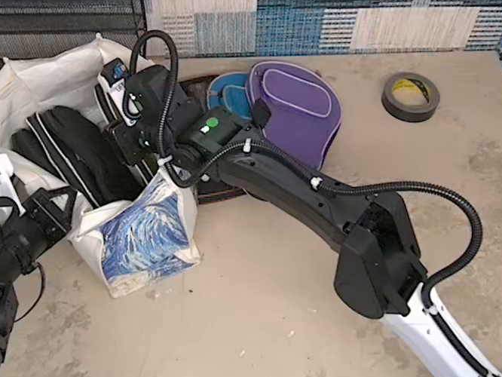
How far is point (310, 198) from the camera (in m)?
0.631
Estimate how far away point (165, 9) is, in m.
1.166
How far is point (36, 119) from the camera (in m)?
0.937
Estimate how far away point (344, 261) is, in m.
0.594
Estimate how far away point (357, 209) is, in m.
0.615
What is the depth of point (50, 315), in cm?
89.0
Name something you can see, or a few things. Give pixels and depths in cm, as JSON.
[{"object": "black tape roll", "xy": [406, 97], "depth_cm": 115.5}]
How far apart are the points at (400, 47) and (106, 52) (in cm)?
68.7
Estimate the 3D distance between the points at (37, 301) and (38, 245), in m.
0.068
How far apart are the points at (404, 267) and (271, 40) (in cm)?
69.4
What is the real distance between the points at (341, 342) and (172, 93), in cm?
45.9
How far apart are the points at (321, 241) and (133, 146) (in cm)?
32.1
